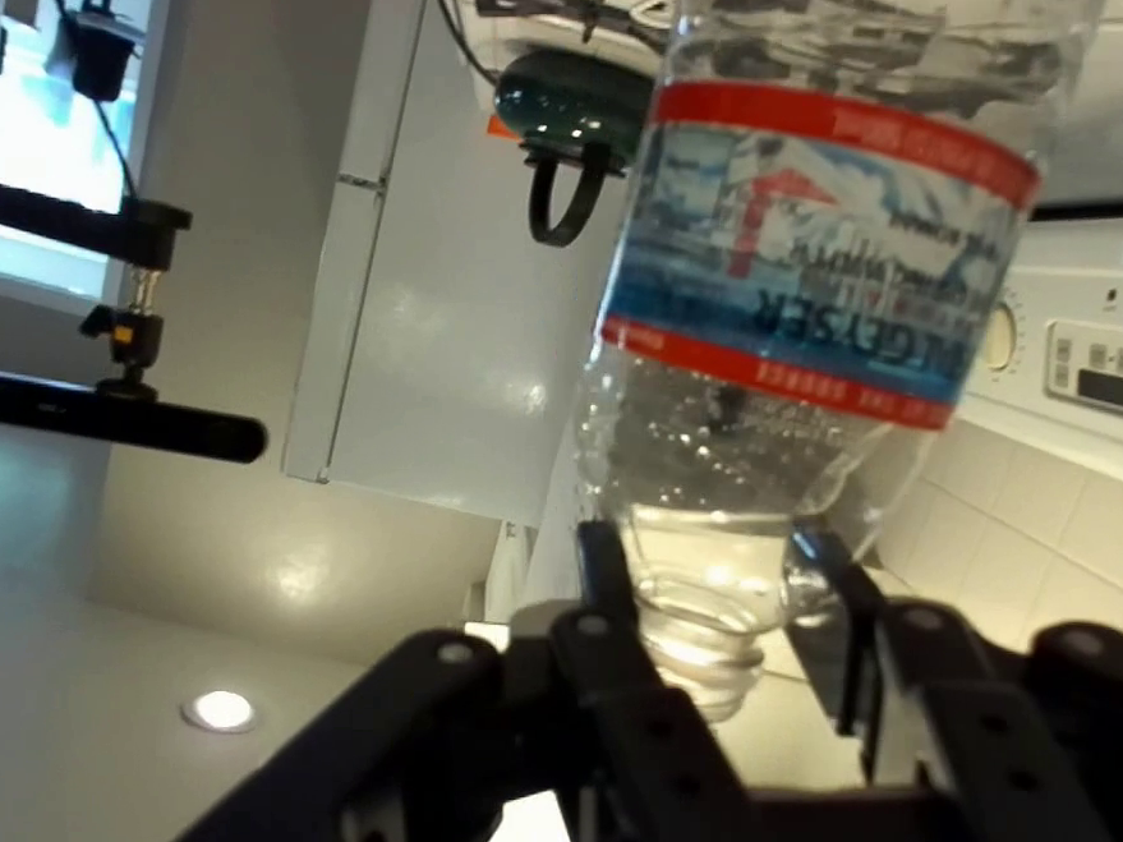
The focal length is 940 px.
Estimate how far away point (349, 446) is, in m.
1.777
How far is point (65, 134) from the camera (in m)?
4.591
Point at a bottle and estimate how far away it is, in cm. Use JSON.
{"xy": [857, 106], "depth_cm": 12.0}
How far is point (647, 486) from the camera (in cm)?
14.5
